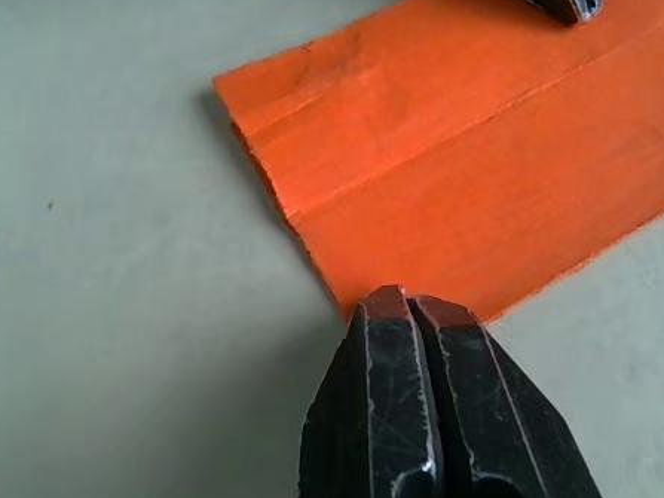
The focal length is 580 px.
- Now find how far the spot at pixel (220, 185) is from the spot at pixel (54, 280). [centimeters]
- ~3.9 cm
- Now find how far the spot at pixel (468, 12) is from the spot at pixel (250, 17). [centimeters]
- ~5.4 cm
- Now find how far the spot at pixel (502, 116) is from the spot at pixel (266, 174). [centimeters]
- ~5.3 cm
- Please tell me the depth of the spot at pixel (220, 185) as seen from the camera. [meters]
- 0.129 m or so.
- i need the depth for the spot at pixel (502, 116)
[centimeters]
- Roughly 12.5 cm from the viewpoint.
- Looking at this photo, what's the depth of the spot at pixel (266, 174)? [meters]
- Maybe 0.124 m.
